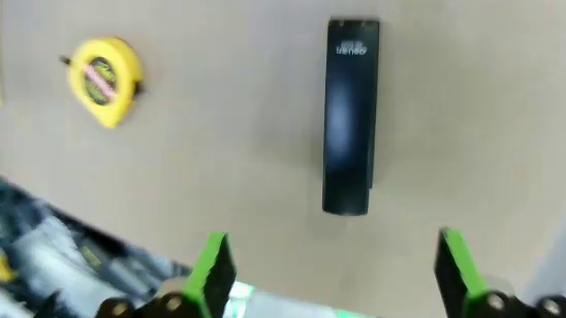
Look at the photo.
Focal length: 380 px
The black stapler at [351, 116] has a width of 2.8 centimeters.
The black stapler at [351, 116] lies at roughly 20.8 centimeters from the camera.
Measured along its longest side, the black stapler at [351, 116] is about 11.3 centimeters.
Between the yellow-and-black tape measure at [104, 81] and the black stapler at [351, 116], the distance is 18.6 centimeters.
